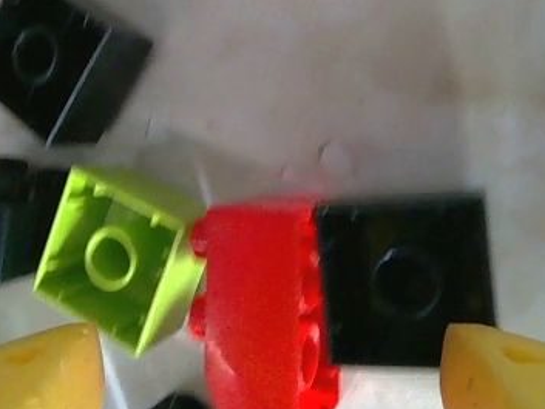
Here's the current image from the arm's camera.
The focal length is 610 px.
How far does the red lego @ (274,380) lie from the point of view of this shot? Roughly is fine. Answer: About 11 cm.
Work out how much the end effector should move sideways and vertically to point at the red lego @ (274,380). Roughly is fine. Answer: Needs 0 cm right and 2 cm down to point at the red lego @ (274,380).
